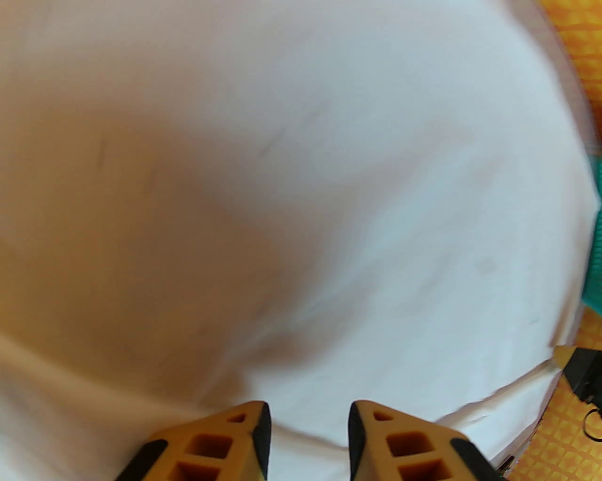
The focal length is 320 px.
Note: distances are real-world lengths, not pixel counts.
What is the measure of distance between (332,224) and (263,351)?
4.7 cm

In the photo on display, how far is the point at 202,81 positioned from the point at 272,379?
98 millimetres

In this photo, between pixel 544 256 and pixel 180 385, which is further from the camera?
pixel 544 256

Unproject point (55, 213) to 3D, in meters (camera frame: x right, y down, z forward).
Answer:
(-0.065, -0.010, 0.062)

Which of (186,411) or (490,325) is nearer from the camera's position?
(186,411)

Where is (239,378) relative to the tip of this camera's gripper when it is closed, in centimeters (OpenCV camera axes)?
(-1.5, -0.3, 0.6)

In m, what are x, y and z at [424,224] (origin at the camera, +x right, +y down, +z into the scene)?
(0.051, -0.010, 0.124)

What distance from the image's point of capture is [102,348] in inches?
2.93

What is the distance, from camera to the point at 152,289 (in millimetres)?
79

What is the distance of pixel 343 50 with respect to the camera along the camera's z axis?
0.091 m

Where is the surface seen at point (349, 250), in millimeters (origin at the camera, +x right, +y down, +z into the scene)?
(17, 0, 108)

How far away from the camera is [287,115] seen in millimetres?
87

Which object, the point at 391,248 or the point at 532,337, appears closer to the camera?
the point at 391,248

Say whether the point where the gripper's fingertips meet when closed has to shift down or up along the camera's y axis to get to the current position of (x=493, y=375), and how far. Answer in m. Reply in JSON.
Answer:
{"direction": "down", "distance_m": 0.058}

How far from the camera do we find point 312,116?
3.59 inches

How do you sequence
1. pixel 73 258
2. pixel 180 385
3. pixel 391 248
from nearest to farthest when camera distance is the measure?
1. pixel 73 258
2. pixel 180 385
3. pixel 391 248

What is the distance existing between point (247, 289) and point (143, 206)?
0.039 meters

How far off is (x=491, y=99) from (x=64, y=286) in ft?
0.685

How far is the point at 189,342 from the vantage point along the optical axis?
87 mm

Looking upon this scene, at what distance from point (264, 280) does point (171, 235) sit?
1.23 inches

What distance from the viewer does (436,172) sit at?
0.399 ft

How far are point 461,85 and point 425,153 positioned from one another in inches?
1.97

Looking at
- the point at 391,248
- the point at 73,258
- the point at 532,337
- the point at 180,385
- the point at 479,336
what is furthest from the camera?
the point at 532,337

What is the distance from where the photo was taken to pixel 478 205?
0.466 ft

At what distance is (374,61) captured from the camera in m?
0.097

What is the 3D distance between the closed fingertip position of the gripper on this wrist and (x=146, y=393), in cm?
4.5

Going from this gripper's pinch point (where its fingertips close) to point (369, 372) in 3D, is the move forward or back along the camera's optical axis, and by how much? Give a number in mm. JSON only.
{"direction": "forward", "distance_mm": 35}
